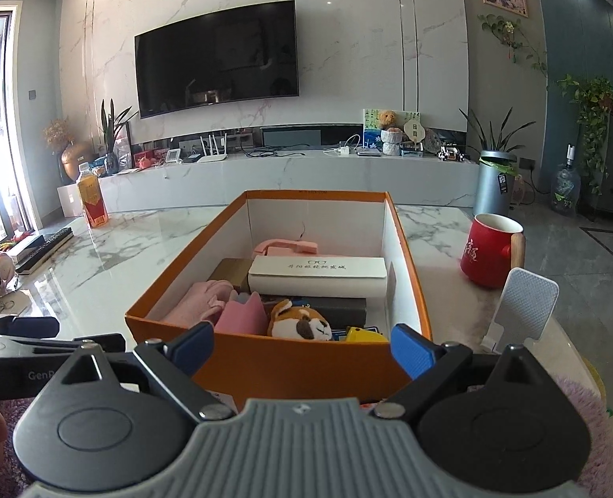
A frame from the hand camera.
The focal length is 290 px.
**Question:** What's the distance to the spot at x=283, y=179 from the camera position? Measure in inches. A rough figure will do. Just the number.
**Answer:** 73

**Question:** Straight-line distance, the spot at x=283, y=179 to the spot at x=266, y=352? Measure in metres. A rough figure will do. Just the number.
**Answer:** 1.76

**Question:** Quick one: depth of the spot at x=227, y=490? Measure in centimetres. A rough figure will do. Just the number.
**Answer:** 3

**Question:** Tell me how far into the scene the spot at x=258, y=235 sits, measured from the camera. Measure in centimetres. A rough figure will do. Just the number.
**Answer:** 47

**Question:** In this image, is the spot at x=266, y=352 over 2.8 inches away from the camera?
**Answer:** yes

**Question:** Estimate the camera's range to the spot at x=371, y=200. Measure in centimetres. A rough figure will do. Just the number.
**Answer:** 42

